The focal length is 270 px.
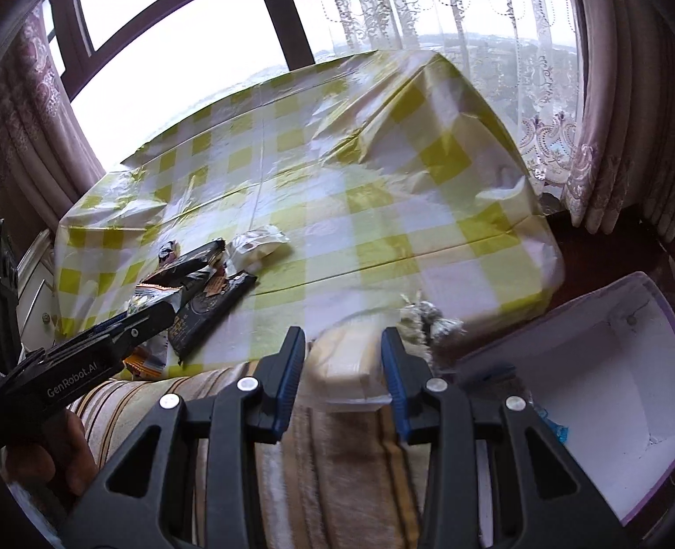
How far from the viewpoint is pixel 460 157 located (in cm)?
27.2

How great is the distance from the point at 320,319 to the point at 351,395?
0.465 feet

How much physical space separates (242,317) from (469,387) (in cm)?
25.6

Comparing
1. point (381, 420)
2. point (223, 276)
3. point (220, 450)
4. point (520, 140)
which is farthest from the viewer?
point (520, 140)

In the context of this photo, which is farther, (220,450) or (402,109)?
(402,109)

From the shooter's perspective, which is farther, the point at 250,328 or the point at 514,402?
the point at 250,328

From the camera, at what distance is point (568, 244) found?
2.779 feet

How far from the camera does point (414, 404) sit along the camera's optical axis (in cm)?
7.5

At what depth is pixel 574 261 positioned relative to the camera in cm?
79.6

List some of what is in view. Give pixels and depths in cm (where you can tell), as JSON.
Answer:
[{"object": "soft pale wrapped cake", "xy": [346, 376], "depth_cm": 10.1}, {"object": "striped cloth", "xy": [339, 474], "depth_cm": 10.6}, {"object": "white box", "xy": [601, 386]}]

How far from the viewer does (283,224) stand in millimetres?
349

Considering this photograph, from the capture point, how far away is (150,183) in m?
0.54

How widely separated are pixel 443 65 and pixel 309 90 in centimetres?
33.7

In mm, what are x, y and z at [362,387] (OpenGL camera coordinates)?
(10, -45, -100)

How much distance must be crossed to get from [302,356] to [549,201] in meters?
1.26

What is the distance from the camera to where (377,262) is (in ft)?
0.86

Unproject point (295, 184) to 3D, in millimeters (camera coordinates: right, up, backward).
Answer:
(-67, 142, -404)

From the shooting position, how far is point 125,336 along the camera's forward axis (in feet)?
0.38
